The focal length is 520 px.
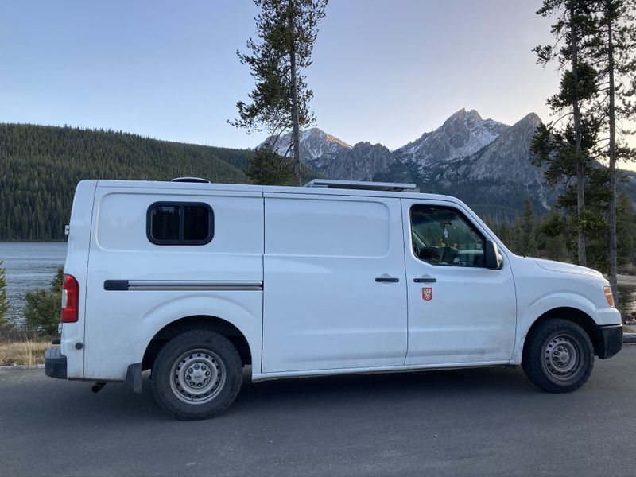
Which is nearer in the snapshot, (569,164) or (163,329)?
(163,329)

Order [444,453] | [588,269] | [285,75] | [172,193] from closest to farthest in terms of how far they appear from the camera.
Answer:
[444,453] < [172,193] < [588,269] < [285,75]

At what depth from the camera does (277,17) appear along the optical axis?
685 inches

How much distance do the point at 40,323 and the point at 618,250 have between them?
37.1m

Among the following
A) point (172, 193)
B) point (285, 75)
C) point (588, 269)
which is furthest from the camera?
point (285, 75)

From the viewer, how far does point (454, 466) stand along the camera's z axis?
3.89 metres

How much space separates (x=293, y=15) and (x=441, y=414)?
15.4 metres

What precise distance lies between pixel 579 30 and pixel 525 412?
1749 cm

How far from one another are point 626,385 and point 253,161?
15.9m

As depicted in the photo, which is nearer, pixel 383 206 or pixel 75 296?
pixel 75 296

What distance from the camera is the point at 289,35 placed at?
1675 cm

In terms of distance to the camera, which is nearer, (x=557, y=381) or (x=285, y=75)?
(x=557, y=381)

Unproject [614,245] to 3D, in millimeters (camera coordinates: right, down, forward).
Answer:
(11008, 251, 19203)

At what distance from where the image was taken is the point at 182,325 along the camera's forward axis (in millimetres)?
5055

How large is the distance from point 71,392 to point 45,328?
34.8 metres

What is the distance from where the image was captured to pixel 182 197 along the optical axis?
16.5 ft

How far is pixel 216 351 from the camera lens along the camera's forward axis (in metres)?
4.96

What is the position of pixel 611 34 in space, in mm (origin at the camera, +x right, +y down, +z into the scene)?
(10599, -7358, 18641)

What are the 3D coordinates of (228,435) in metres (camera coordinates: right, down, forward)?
(-0.79, 1.74, 4.57)

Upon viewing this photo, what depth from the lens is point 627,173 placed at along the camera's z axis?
19.8 m

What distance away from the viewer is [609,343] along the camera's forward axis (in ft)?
19.6

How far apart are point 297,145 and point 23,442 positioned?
14.7 meters

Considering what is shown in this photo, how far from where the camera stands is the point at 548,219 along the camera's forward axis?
20.0 meters
